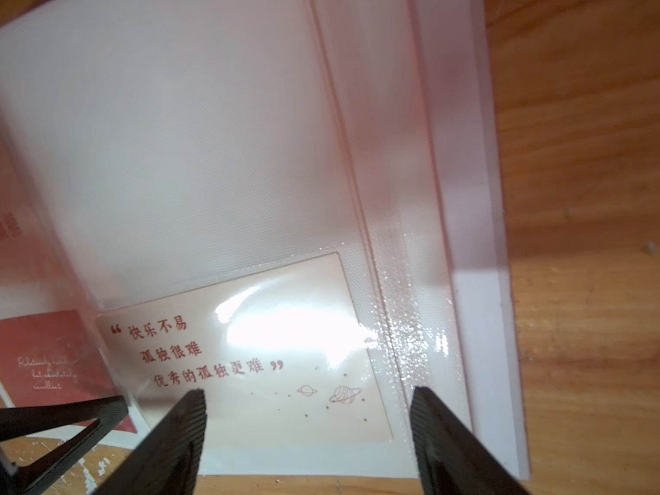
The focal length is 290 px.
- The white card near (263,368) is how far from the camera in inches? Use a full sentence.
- The white card near (263,368) has a depth from the camera of 6.3 in.
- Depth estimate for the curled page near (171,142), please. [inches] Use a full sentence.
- The curled page near (171,142) lies at roughly 4.9 in from the camera.
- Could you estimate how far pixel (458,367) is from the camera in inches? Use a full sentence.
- By my estimate, pixel (458,367) is 5.6 in from the camera.
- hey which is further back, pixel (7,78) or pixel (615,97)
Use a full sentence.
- Between pixel (7,78) and pixel (615,97), the object deeper in the scene is pixel (7,78).
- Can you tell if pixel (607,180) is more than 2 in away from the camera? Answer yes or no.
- Yes.
